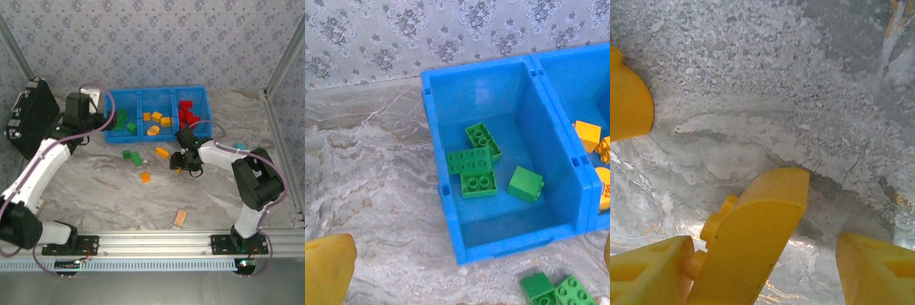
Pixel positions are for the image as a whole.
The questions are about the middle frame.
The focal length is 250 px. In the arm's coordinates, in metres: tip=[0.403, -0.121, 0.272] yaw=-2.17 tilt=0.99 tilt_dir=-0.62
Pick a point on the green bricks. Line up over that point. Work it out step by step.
Green bricks: at (478, 162)
Where the gripper would land: (474, 286)
Gap right in the image ≈ 0.005 m
Gap up in the image ≈ 0.152 m
Image right, in the arm's axes = (cos(yaw), sin(yaw)) = (cos(-2.17), sin(-2.17)) = (-0.564, -0.826)
Image up, in the arm's axes = (-sin(yaw), cos(yaw)) = (0.826, -0.564)
Move = gap right * image right + gap up * image up = 0.005 * (-0.564, -0.826) + 0.152 * (0.826, -0.564) = (0.123, -0.090) m
Goal = tip + move = (0.403, -0.121) + (0.123, -0.090) = (0.526, -0.211) m
Length of the move = sqrt(0.123^2 + (-0.090)^2) = 0.152 m
Lined up before the move (within 0.02 m)? 0.152 >= 0.02, so no
